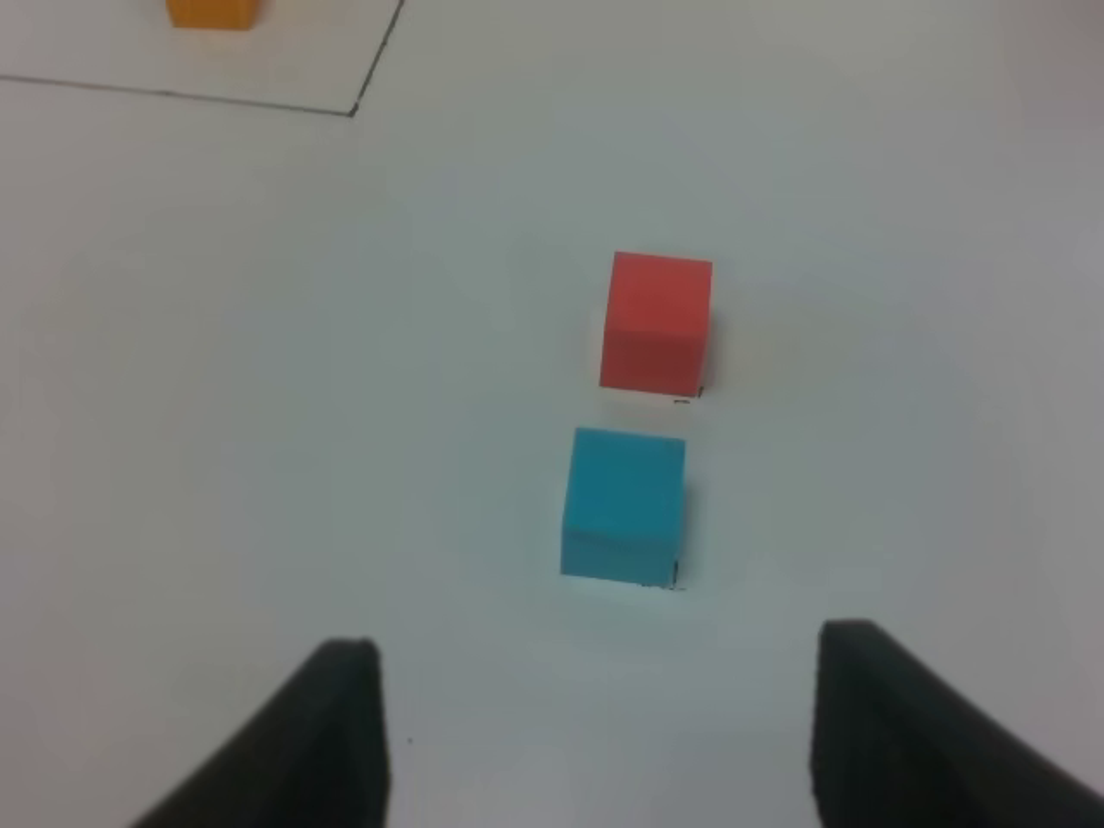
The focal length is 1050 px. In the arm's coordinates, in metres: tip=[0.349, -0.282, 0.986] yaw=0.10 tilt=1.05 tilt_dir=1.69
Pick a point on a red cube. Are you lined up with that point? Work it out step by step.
Red cube: at (656, 318)
Going straight down, the gripper lands: below the image
Offset right in the image ~ 0.040 m
Offset up in the image ~ 0.230 m
Image right, in the arm's axes = (cos(yaw), sin(yaw)) = (cos(0.10), sin(0.10)) = (0.995, 0.100)
Image up, in the arm's axes = (-sin(yaw), cos(yaw)) = (-0.100, 0.995)
Move = offset right * image right + offset up * image up = 0.040 * (0.995, 0.100) + 0.230 * (-0.100, 0.995) = (0.017, 0.233) m
Target = tip + move = (0.349, -0.282) + (0.017, 0.233) = (0.366, -0.049) m
Length of the move = sqrt(0.017**2 + 0.233**2) = 0.234 m
Lined up (within 0.02 m)? 0.234 >= 0.02, so no
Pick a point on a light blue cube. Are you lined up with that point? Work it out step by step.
Light blue cube: at (621, 501)
Going straight down, the gripper lands: below the image
Offset right in the image ~ 0.022 m
Offset up in the image ~ 0.152 m
Image right, in the arm's axes = (cos(yaw), sin(yaw)) = (cos(0.10), sin(0.10)) = (0.995, 0.100)
Image up, in the arm's axes = (-sin(yaw), cos(yaw)) = (-0.100, 0.995)
Move = offset right * image right + offset up * image up = 0.022 * (0.995, 0.100) + 0.152 * (-0.100, 0.995) = (0.007, 0.153) m
Target = tip + move = (0.349, -0.282) + (0.007, 0.153) = (0.356, -0.129) m
Length of the move = sqrt(0.007**2 + 0.153**2) = 0.153 m
Lined up (within 0.02 m)? 0.153 >= 0.02, so no
